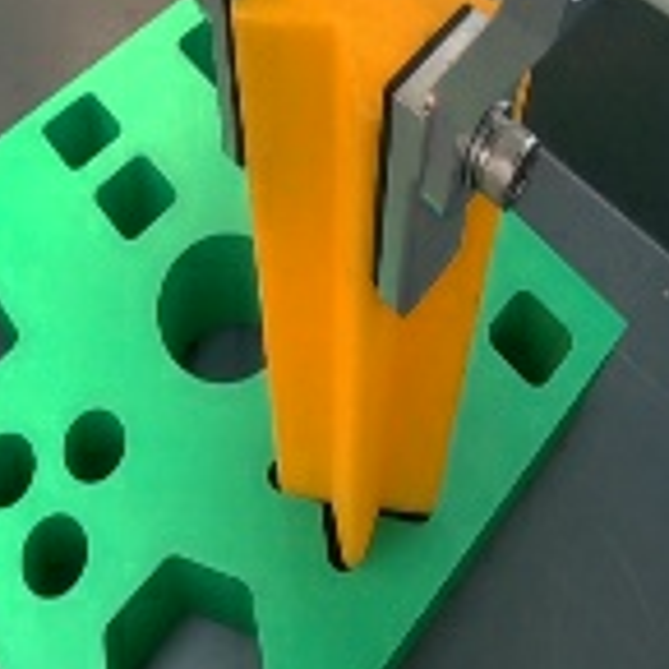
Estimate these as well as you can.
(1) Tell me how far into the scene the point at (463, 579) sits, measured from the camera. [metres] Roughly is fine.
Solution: Around 0.30m.
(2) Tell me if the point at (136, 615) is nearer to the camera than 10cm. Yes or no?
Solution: No.
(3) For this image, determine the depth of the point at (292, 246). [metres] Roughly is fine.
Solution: I'd estimate 0.16m.
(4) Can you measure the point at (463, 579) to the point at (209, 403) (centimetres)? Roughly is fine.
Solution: approx 12cm
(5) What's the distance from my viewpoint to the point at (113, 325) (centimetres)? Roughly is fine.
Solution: It's about 28cm away.
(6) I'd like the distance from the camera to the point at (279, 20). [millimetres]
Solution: Its depth is about 128mm.
